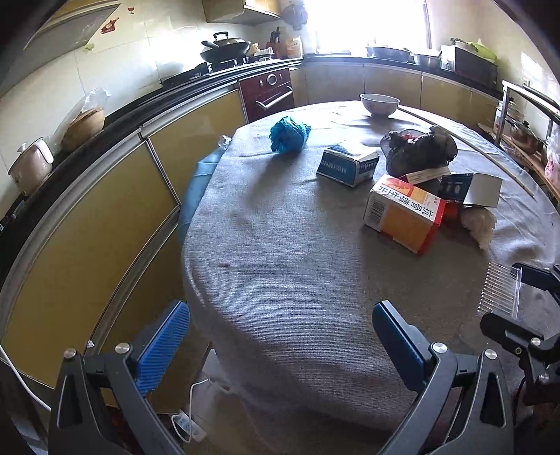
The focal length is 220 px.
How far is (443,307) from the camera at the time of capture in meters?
0.15

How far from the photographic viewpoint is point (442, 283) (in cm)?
16.9

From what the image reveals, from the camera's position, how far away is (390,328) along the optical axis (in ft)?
0.27

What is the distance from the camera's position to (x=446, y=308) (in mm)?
151

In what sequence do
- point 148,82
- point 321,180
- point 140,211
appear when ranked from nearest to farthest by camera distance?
point 321,180
point 140,211
point 148,82

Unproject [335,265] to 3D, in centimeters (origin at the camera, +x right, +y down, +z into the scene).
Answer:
(5.3, 2.4, 20.2)

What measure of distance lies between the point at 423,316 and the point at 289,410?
0.451 feet

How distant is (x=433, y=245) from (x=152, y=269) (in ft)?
1.77

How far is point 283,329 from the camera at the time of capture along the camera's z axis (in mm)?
163

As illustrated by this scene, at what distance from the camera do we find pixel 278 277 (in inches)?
7.89

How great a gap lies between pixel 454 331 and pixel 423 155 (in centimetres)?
21.2

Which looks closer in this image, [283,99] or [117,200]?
[117,200]

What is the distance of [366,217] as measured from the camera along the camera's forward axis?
22.3 cm

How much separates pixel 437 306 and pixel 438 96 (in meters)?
1.62

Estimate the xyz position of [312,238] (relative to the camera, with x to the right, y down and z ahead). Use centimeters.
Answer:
(3.4, -0.3, 22.9)

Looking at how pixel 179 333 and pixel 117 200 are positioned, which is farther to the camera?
pixel 117 200

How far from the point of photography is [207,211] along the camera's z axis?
0.28 m
